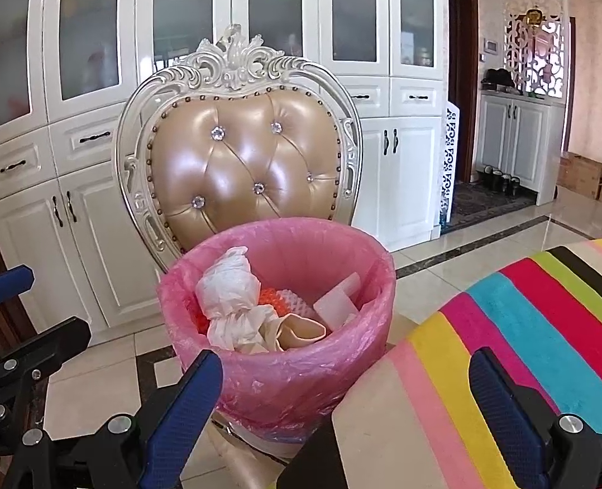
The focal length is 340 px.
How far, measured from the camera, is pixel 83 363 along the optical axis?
1.308 metres

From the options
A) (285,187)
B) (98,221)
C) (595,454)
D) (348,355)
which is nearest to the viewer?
(595,454)

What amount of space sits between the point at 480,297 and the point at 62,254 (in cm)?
149.8

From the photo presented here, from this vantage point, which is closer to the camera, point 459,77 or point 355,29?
point 355,29

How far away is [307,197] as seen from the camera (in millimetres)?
738

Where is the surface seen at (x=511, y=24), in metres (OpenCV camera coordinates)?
(1.989, -2.278, 2.453)

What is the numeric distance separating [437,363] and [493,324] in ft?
0.273

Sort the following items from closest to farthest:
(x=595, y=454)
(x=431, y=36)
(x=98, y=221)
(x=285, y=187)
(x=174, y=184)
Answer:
(x=595, y=454) → (x=174, y=184) → (x=285, y=187) → (x=98, y=221) → (x=431, y=36)

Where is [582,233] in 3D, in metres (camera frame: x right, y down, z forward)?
(2.215, -0.127, 2.069)

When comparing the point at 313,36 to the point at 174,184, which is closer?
the point at 174,184

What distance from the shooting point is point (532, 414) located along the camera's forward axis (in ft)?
0.210

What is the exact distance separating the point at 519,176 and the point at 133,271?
315.1 centimetres

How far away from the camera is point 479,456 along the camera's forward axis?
173 millimetres

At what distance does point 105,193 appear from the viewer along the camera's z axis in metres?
1.221

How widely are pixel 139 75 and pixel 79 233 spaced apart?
26.18 inches

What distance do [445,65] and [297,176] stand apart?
4.962ft

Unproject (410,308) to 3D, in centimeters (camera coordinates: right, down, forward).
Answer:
(50.7, 29.7, 152.7)

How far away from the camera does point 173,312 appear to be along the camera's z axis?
30.6cm

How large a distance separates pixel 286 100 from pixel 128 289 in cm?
114.7

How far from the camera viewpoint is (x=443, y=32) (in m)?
1.541

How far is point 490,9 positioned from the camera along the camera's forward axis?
2.437m

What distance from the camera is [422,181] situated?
1.895 metres

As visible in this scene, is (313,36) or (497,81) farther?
(497,81)
